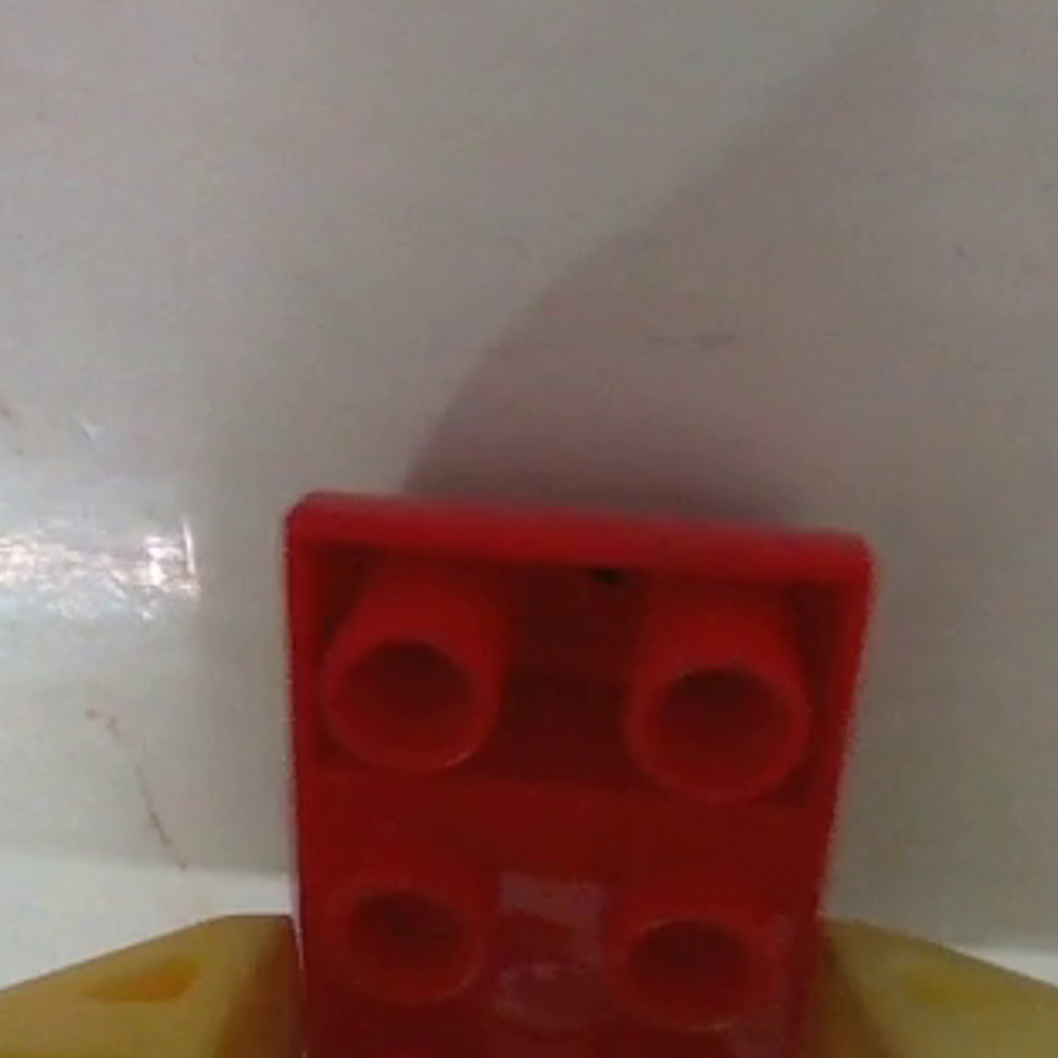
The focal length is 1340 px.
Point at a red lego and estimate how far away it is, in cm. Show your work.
Position in the image: (576, 726)
Edge pixels: (301, 910), (814, 910)
Apparent size = 814 - 301 = 513 px
Actual size ≈ 3.2 cm
Distance from the camera = focal length × actual size / apparent size = 1340 × 3.2 / 513 = 8.4 cm
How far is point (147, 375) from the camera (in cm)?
8.8
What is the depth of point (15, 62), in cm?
8.1
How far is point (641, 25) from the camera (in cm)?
7.6
